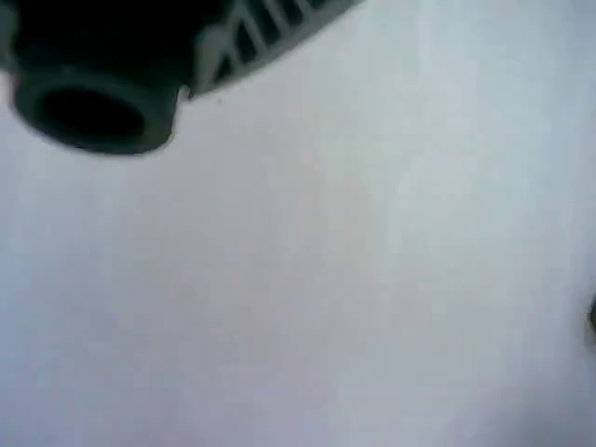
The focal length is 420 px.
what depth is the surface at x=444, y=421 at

Roughly 20.8 centimeters.

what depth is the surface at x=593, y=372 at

Roughly 19.3 centimeters.

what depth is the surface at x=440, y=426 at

Roughly 20.8 centimeters.

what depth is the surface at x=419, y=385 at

Roughly 21.0 centimeters.

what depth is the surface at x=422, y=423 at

Roughly 21.0 centimeters.

